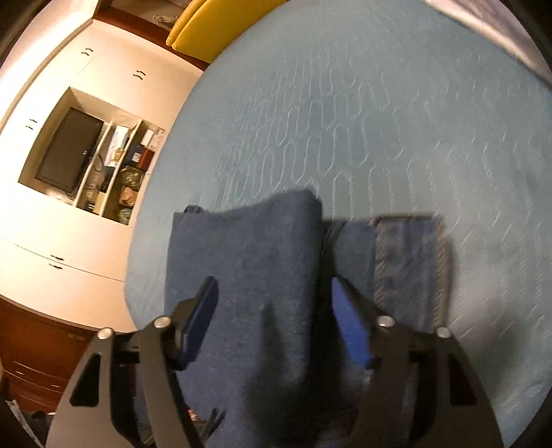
Need the closer of pixel <186, 131> and pixel <139, 172> to the camera. Reply in plain English.
Answer:
It's pixel <186, 131>.
Which one is farther, camera-wise: pixel <109, 202> or pixel <205, 109>? Reply in plain English.
Answer:
Looks like pixel <109, 202>.
Depth reading at pixel <142, 131> (m)? Reply in plain English.
Answer:
I'd estimate 1.67 metres.
Is distance camera to pixel <138, 180> smaller than 3 metres?
Answer:
yep
distance camera pixel <120, 175>
In m, please. Reply in plain English.
Answer:
About 1.51 metres from the camera.
From pixel <186, 131>, how far is pixel <120, 175> (m)? Reply in plain English.
Answer:
It comes to 1.37 metres.
Between pixel <138, 180> and pixel <139, 172>, how far is it (m)? Reply in plain English.
Answer:
0.08 metres
